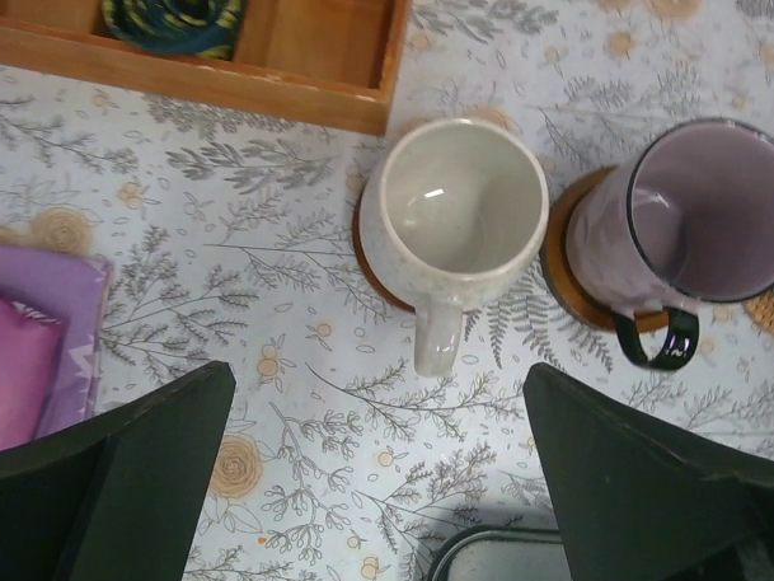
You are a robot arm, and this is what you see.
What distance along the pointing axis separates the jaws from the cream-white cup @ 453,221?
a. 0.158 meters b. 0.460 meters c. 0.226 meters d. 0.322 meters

a

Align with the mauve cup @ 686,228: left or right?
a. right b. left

a

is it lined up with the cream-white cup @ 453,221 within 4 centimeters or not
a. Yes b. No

b

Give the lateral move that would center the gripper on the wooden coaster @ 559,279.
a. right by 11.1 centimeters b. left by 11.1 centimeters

a

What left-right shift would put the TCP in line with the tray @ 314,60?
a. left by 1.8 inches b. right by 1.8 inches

a

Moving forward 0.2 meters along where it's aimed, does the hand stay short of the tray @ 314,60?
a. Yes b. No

a

